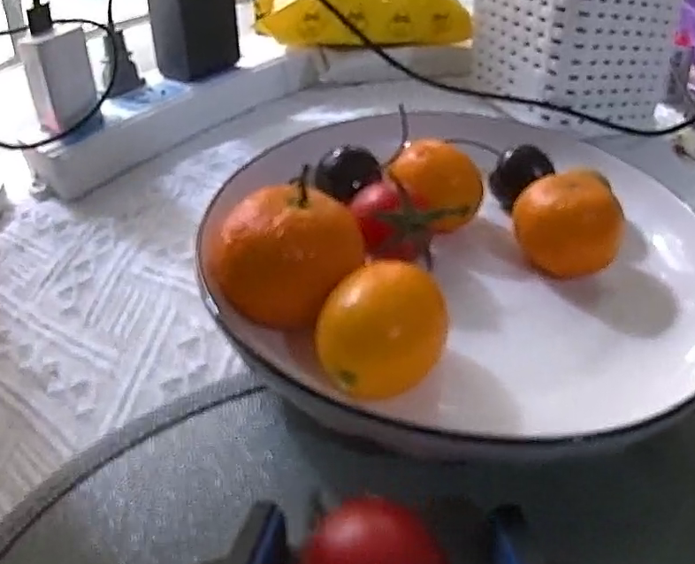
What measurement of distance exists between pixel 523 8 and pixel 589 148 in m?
0.100

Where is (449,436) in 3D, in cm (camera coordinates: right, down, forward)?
(2.0, 3.0, 10.3)

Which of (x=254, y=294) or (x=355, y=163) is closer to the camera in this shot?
(x=254, y=294)

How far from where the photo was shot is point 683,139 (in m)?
0.290

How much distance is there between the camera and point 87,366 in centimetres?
16.8

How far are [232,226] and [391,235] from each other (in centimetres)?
4.8

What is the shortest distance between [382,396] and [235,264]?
0.053 meters

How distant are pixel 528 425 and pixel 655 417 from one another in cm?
3.6

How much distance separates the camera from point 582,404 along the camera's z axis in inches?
5.37

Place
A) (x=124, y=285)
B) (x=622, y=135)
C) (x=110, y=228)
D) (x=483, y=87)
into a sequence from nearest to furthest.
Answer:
(x=124, y=285) → (x=110, y=228) → (x=622, y=135) → (x=483, y=87)

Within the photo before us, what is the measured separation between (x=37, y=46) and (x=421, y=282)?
23.4 cm

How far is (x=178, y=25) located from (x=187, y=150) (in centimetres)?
7.7

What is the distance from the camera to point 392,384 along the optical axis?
0.132 meters

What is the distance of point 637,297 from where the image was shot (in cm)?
17.2

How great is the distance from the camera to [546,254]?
172 millimetres

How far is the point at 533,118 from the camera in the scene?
0.935 ft

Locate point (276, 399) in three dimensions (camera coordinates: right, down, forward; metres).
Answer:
(-0.021, 0.033, 0.154)

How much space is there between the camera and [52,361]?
0.170 meters

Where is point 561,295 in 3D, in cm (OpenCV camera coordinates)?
(7.2, 0.3, 17.4)

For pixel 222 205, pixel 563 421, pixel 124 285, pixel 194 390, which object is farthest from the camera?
pixel 124 285

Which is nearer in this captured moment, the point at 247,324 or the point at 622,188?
the point at 247,324

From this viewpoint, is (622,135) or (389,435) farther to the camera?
(622,135)

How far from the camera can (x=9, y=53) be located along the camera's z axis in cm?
139.9
